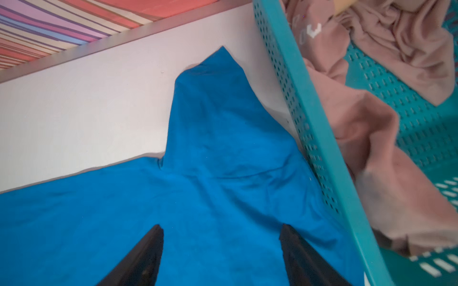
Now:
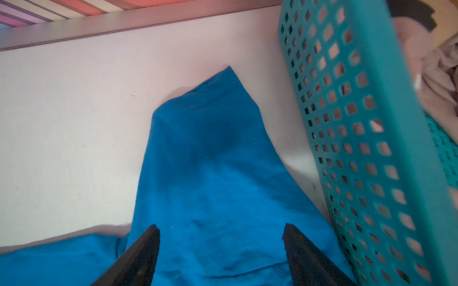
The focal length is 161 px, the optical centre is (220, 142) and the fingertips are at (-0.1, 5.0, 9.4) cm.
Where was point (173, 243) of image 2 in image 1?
[191, 159]
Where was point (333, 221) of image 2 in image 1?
[303, 145]
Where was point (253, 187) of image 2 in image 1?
[243, 121]
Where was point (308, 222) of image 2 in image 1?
[282, 143]
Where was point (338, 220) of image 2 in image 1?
[305, 144]
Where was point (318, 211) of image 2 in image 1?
[292, 138]
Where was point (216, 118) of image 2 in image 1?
[216, 80]
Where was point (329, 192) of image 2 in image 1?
[297, 125]
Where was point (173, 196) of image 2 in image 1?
[190, 130]
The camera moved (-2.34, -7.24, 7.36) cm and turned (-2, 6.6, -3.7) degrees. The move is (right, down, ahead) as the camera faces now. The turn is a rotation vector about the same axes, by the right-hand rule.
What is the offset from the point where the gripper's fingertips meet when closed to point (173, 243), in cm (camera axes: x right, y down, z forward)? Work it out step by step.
Same point in image 1: (191, 159)
Lens distortion: small
Without the rotation = (191, 159) rotated by (2, -6.6, 3.7) degrees = (171, 151)
Parallax in y = 151 - 243 = -92 px
Pixels from centre = 151 - 142 = 9 px
Depth = (focal length * move down - pixels from centre * move ahead) / parallax = (161 * (-7.24) - 9 * 7.36) / (-92) = (-1165.64 - 66.24) / (-92) = -1231.88 / (-92) = 13.4 cm
Right of the camera ≈ -3.9 cm
Down from the camera ≈ 7.9 cm
Offset = (right, down, depth) - fingertips = (-3.9, 7.9, 13.4) - (-0.1, 5.0, 9.4) = (-3.8, 2.9, 4.0) cm
Is that point where the fingertips would close? no
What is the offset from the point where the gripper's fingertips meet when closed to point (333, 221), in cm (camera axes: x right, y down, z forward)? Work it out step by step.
Same point in image 1: (303, 145)
Lens distortion: small
Without the rotation = (303, 145) rotated by (2, -6.6, 3.7) degrees = (281, 144)
Parallax in y = 144 - 221 = -77 px
Pixels from centre = 144 - 142 = 2 px
Depth = (focal length * move down - pixels from centre * move ahead) / parallax = (161 * (-7.24) - 2 * 7.36) / (-77) = (-1165.64 - 14.72) / (-77) = -1180.36 / (-77) = 15.3 cm
Right of the camera ≈ 10.9 cm
Down from the camera ≈ 7.1 cm
Offset = (right, down, depth) - fingertips = (10.9, 7.1, 15.3) - (-0.1, 5.0, 9.4) = (11.0, 2.1, 5.9) cm
Is that point where the fingertips would close? no
